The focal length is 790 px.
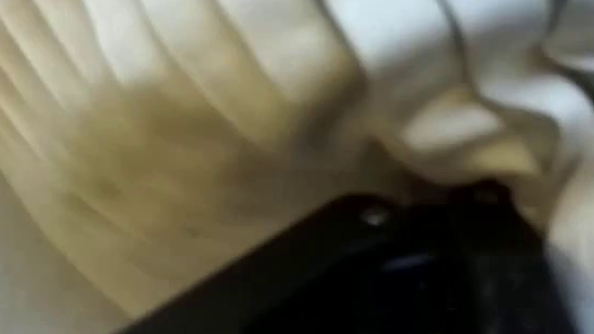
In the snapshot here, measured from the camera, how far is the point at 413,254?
4.82 inches

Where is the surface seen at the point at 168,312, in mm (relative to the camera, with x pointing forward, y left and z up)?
(103, 16, -18)

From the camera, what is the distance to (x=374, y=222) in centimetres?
12.1

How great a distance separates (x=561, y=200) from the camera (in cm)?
11.6

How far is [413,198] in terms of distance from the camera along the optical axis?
132 mm

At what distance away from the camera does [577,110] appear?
108 millimetres

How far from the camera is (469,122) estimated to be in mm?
111

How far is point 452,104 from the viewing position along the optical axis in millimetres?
112

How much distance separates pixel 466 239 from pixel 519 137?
0.017 metres

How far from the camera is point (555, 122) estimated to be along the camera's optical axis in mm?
108

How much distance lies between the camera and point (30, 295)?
1.136 feet

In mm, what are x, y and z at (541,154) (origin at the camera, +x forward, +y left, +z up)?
(112, -35, 2)

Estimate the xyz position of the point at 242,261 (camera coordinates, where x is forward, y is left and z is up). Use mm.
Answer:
(112, 7, -13)
